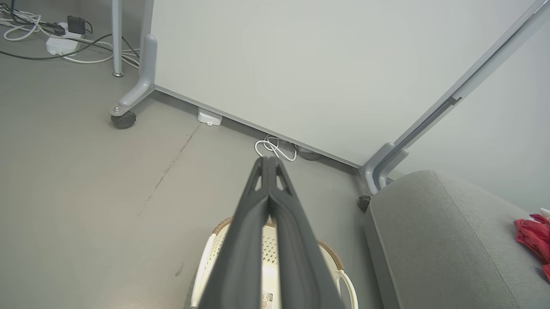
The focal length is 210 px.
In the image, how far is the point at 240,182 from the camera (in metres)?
0.69

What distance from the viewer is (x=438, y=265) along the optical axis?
431mm

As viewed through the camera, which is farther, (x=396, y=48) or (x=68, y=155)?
(x=396, y=48)

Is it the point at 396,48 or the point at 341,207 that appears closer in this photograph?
the point at 396,48

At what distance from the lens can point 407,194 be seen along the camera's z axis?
1.922ft

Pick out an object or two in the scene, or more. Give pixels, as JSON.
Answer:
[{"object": "clothing", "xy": [533, 234]}]

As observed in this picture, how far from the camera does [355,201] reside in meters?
0.88

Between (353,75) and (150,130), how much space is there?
0.69 meters

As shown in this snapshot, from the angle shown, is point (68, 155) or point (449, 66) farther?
point (449, 66)

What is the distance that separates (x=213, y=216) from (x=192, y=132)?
13.34 inches

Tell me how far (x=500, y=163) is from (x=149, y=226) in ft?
4.38

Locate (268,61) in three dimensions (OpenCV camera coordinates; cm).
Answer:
(-2.0, -28.1, 67.1)

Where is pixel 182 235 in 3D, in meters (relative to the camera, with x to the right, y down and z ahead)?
(-0.224, 0.212, 0.505)

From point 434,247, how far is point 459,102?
54.8 cm

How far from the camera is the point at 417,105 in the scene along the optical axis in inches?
29.11

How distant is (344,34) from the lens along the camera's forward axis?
23.98 inches

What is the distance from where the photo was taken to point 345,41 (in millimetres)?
622

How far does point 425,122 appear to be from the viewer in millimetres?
783
